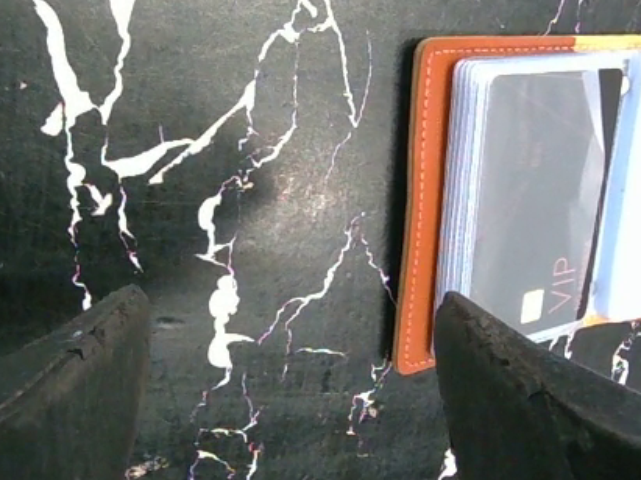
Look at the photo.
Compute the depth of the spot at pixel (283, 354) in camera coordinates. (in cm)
about 20.4 cm
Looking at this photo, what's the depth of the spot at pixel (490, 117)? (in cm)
about 18.7 cm
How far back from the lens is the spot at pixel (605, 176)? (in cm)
about 21.7 cm
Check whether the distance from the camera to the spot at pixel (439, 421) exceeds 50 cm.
no
